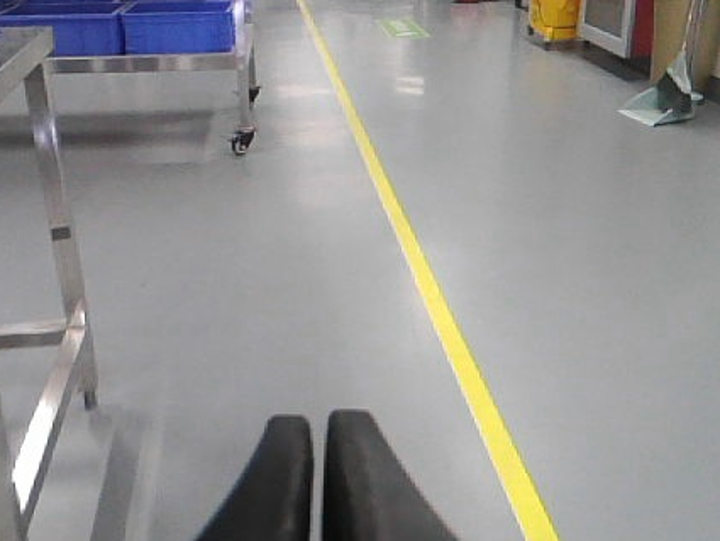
In this image, the depth of the rack at pixel (x=161, y=63) is roughly 3.15m.
Of point (x=165, y=465) and point (x=315, y=307), the more remote from the camera is point (x=315, y=307).
As the crow flies, the rack at pixel (x=161, y=63) to point (x=243, y=128) is 0.39m.
The distance of point (x=697, y=189) from point (x=315, y=307) is about 1.50m.
The actual distance between point (x=439, y=185) and point (x=258, y=158) is close to 0.74m.
